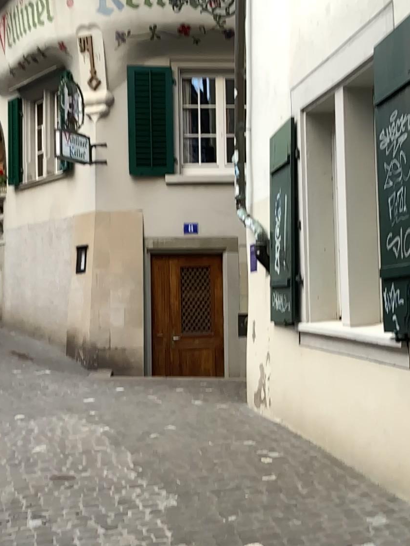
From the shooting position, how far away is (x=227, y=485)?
4.69 m

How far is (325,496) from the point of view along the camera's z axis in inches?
175

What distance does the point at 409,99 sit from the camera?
159 inches

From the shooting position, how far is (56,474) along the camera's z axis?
4.94 meters

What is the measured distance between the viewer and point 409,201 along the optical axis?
4.09m

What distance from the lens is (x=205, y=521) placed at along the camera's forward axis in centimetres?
407
